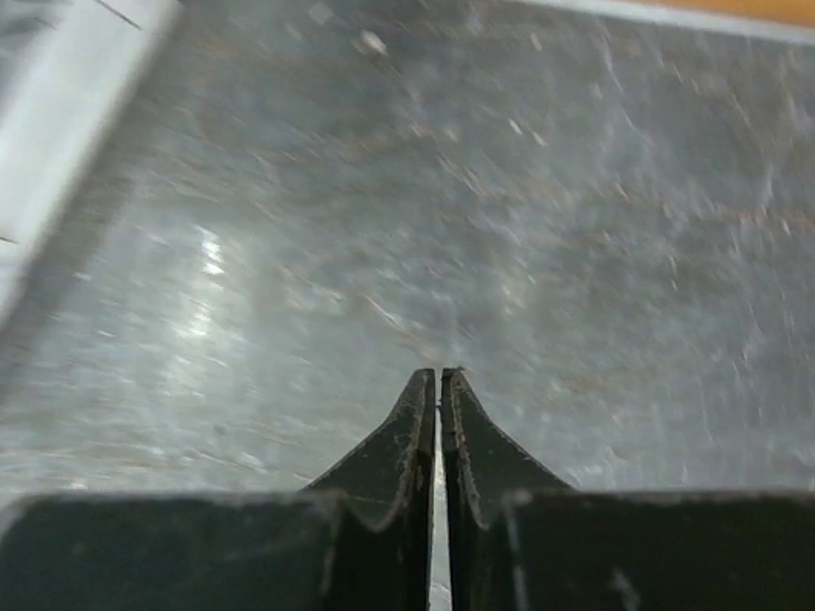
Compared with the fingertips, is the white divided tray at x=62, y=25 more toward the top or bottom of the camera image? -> top
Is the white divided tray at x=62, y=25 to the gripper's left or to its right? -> left
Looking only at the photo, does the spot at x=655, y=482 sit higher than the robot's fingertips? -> no
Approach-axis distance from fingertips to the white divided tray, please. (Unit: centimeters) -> about 11.5 cm
